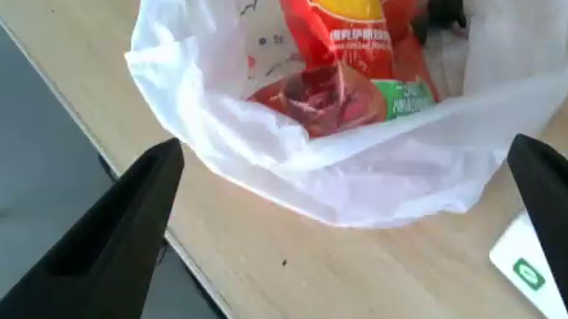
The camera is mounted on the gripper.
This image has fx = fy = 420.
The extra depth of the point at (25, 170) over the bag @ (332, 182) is 1389 mm.
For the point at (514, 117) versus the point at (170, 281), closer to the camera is the point at (514, 117).
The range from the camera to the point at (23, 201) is 1571 mm.
